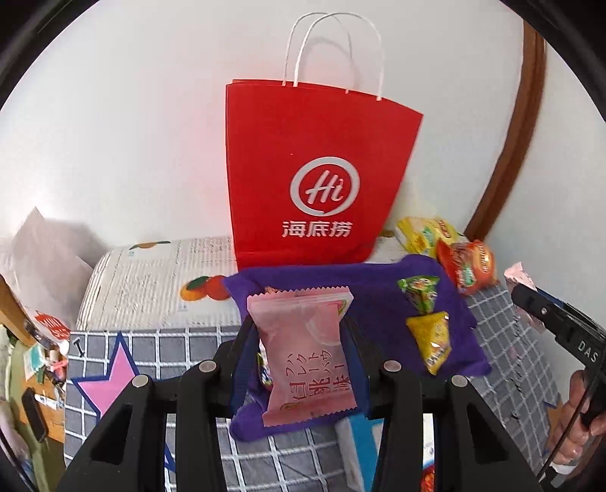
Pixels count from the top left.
Query: How much more depth does the spot at pixel column 475, row 246 have than the red paper bag at column 314, row 174?
Result: 0.135 metres
Query: How far does the pink snack packet at column 307, row 352 lie from the point of view of this shot?
Result: 0.105 metres
Query: I need to know which is nearer the camera, the purple cloth at column 371, row 299 or the spot at pixel column 269, row 125.
Result: The spot at pixel column 269, row 125
Query: Find the real distance, not the image one, between the purple cloth at column 371, row 299 and the pink snack packet at column 307, row 352.
Result: 0.263 metres
Query: How far is the spot at pixel column 119, row 152 from where the picture was taken?
Result: 0.250 metres
Query: What distance is the spot at pixel column 303, row 115 from the camera at?
Result: 0.196 metres
